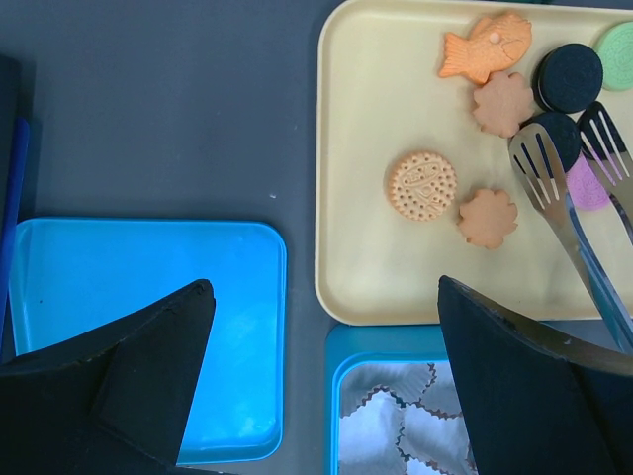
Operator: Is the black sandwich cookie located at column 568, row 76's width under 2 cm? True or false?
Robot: false
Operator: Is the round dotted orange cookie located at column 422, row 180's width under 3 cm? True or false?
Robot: false
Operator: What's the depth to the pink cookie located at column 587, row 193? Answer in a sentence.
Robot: The z-distance from the camera to the pink cookie located at column 587, row 193 is 28.5 cm.
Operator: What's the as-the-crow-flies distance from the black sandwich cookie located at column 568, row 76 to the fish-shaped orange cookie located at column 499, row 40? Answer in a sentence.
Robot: The Euclidean distance from the black sandwich cookie located at column 568, row 76 to the fish-shaped orange cookie located at column 499, row 40 measures 5.6 cm.
